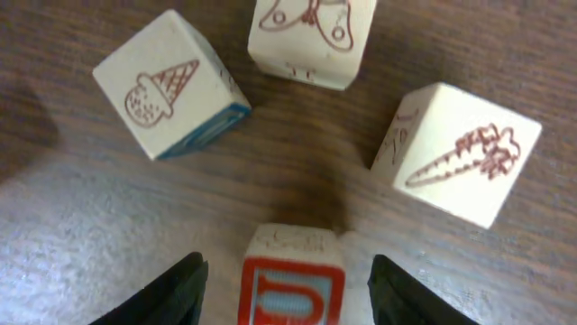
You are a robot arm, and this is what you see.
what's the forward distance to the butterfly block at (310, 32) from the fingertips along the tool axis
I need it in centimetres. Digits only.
1.6
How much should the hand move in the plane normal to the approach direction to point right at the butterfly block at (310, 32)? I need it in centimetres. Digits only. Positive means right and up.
[0.7, 7.0]
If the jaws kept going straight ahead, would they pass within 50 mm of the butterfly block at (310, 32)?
no
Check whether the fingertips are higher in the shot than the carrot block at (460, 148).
no
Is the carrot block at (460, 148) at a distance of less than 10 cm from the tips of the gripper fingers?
yes
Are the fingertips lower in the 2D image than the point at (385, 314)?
no
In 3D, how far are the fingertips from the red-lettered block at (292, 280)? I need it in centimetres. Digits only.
1.1
